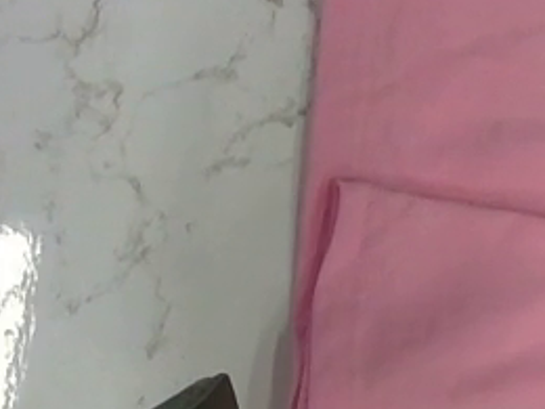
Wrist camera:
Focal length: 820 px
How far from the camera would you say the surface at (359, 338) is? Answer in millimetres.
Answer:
318 mm
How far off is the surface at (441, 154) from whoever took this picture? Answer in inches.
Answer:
13.1 in
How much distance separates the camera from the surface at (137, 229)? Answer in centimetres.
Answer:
31.3 cm
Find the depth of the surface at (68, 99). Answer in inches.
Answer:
12.3 in
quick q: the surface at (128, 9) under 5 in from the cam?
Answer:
No
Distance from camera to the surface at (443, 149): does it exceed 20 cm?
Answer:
Yes
